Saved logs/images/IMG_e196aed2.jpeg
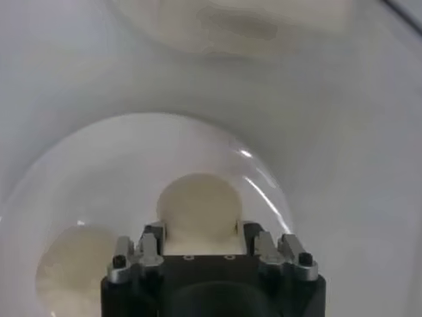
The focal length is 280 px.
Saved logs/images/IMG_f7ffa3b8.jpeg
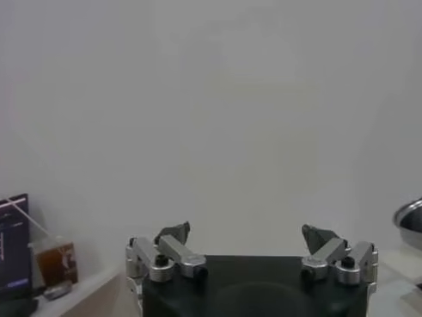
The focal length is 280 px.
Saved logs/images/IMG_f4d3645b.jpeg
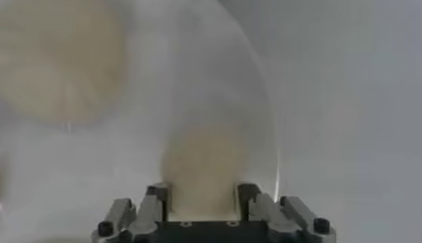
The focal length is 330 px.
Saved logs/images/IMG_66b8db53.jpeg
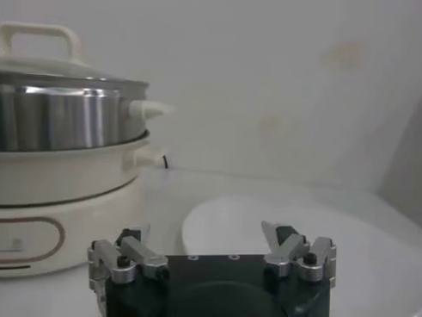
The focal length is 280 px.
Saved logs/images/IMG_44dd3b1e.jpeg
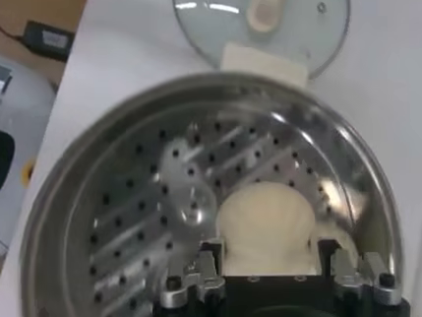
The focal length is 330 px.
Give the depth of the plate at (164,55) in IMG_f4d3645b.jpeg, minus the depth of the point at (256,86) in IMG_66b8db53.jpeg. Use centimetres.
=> -48.9 cm
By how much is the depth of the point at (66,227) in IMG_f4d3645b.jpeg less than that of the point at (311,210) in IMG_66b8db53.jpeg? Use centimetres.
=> 27.2 cm
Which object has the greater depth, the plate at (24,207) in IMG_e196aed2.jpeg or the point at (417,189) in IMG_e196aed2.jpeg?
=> The point at (417,189) in IMG_e196aed2.jpeg
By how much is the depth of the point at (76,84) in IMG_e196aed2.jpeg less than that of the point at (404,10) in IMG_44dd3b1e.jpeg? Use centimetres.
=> 27.1 cm
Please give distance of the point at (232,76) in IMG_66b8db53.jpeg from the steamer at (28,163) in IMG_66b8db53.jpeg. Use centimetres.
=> 54.8 cm
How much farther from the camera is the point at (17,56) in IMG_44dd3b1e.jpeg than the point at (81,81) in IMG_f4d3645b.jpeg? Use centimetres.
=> 95.7 cm
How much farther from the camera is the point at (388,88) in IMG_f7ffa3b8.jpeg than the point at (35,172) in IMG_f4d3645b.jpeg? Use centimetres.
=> 40.0 cm
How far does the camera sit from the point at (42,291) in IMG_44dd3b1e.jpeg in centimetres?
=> 25.0 cm
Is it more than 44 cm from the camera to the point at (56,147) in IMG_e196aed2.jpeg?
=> No
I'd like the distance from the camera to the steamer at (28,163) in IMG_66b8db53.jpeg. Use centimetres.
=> 26.4 cm
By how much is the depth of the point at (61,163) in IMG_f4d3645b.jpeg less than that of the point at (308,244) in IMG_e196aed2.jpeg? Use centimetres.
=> 9.0 cm
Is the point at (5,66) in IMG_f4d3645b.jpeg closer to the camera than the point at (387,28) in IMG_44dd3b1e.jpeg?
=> Yes
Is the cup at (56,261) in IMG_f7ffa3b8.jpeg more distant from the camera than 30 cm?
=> Yes
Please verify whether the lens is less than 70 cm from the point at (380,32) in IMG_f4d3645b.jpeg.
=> Yes
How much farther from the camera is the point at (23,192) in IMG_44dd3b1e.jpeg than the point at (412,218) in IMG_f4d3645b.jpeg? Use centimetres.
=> 59.5 cm
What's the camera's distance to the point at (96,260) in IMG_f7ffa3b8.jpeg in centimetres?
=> 76.7 cm
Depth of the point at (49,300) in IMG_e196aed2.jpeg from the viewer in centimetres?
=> 26.3 cm
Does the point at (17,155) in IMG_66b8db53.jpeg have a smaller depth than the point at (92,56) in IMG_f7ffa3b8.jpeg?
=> Yes
